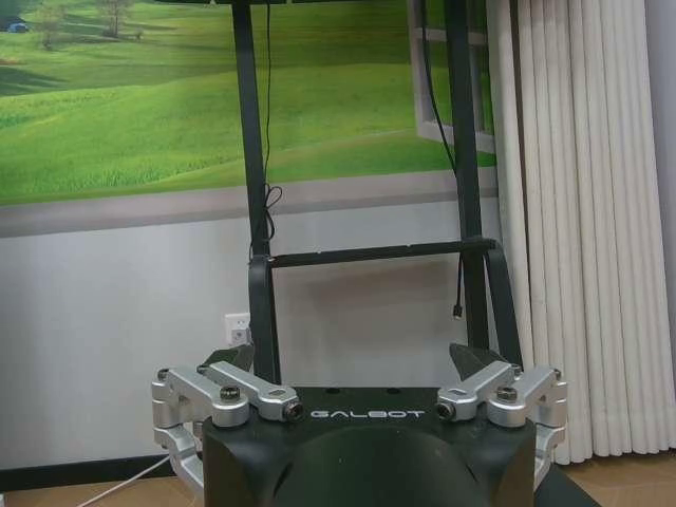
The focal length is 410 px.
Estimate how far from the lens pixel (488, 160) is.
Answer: 110.4 centimeters.
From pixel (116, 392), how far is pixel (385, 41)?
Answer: 117.5 centimeters.
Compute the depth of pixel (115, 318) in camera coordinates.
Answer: 109.1 centimeters.
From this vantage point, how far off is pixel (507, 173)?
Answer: 100.6 centimeters.
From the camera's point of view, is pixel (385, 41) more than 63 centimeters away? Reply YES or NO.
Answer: YES.
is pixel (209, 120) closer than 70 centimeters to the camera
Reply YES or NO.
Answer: NO.
